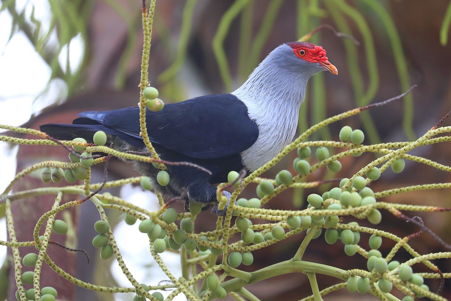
What length does the bird have? In mm, please. Tell me briefly. -> 223 millimetres.
How wide is the bird from the gripper's point of view? In mm, please. Tell me briefly. -> Somewhere near 92 millimetres.
Tell me the distance between the camera and the bird. In mm, please. Answer in a sentence. -> I'd say 543 millimetres.
